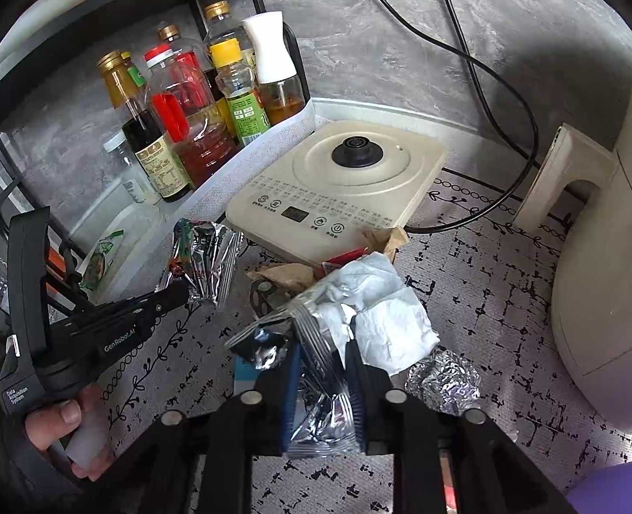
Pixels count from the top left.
* **depth to the crumpled white tissue at 381,307 (inches):** 5.1
* **distance between the flat cream induction cooker at 338,195 and the silver bag at 320,372 (inches):** 6.8
* **the foil ball at 444,379 range from camera (inches):** 4.9
* **larger camera distance the silver bag at 320,372 or the flat cream induction cooker at 338,195:** flat cream induction cooker
* **the spot at 295,82 depth (inches):** 11.9
